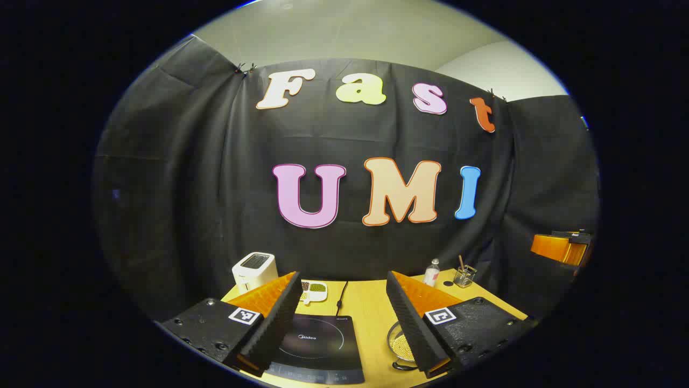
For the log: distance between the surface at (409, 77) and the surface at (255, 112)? About 84.8 centimetres
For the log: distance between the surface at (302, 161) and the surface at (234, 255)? About 62.6 centimetres
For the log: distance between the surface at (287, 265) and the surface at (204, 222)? About 47.5 centimetres
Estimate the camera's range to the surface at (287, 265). About 72.8 centimetres
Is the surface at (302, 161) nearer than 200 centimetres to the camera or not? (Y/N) Y
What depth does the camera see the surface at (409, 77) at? About 67.7 centimetres
